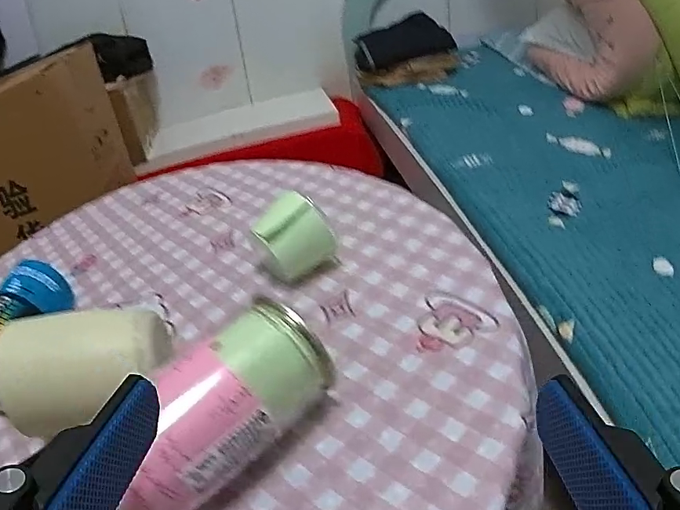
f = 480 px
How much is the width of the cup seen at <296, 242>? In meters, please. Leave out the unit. 0.050
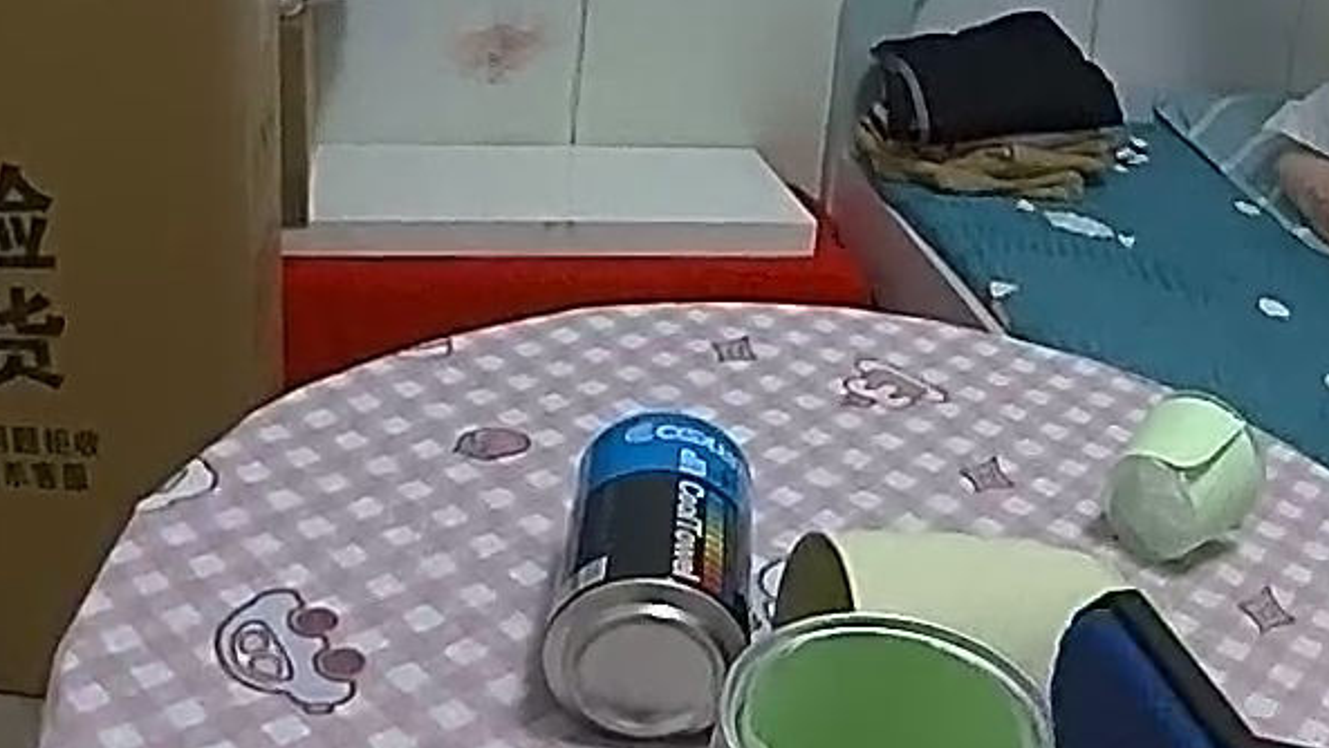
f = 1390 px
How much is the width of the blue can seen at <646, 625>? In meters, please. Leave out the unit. 0.059
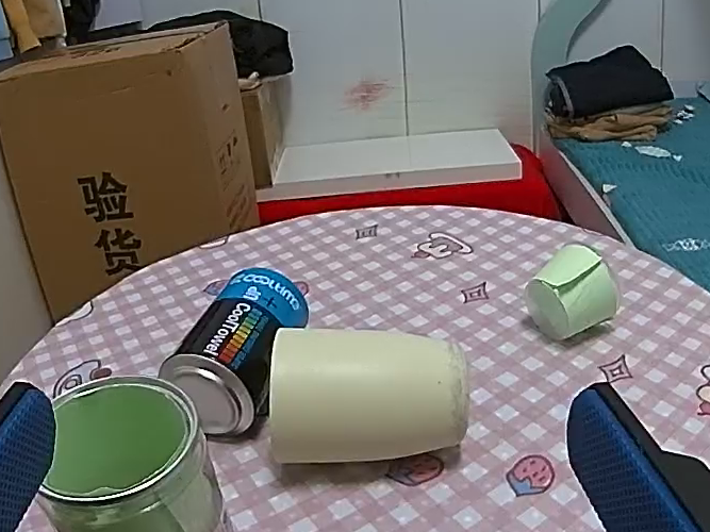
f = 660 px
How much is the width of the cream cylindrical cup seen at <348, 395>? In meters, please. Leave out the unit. 0.072
